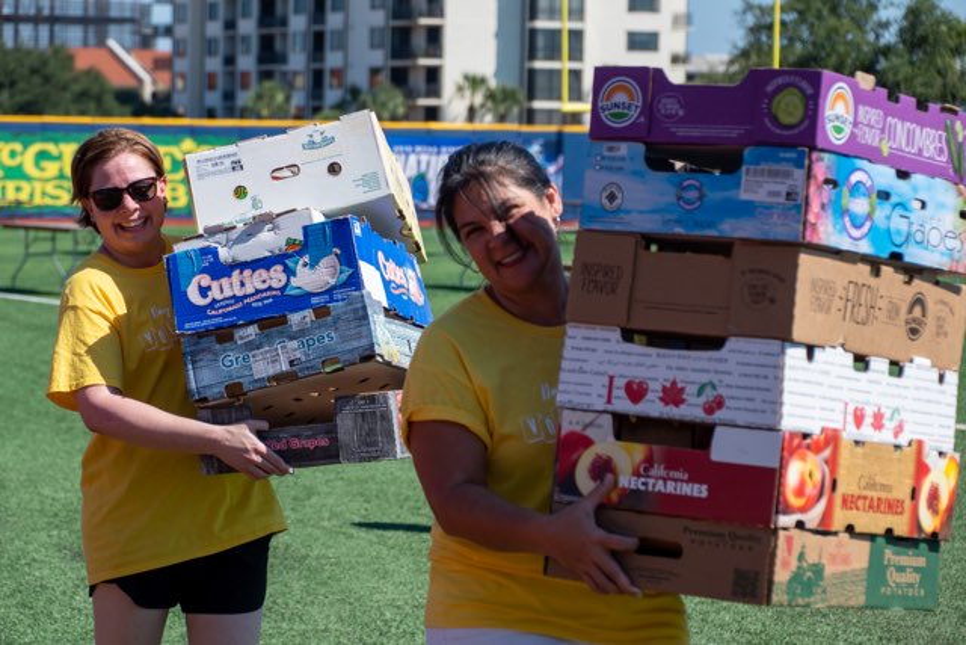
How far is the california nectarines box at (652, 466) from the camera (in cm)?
289.8
